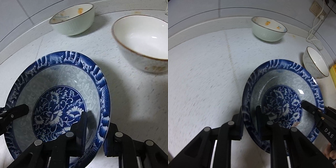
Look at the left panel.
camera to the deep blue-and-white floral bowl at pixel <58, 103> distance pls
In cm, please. Maybe 15.9 cm.
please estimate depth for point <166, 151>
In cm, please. Maybe 8.4 cm.
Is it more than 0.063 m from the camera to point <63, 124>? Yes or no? Yes
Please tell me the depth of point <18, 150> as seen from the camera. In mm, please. About 108 mm.
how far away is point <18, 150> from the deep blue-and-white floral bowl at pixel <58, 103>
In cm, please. Roughly 10.8 cm in a straight line.
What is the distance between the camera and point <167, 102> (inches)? That's 4.6 in.
